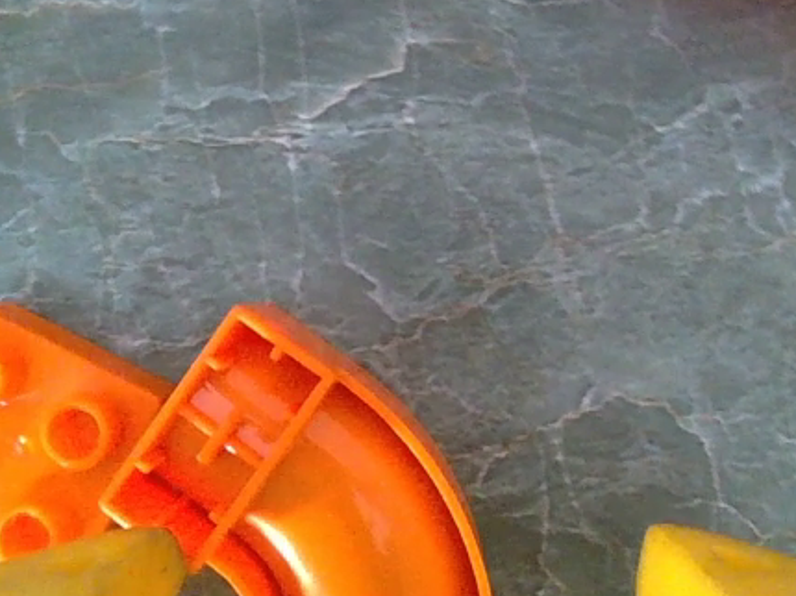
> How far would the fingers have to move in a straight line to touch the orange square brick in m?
0.056m from the fingertips.
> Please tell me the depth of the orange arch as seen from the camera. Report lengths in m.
Around 0.096m.
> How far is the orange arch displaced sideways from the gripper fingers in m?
Best guess: 0.009m to the left.
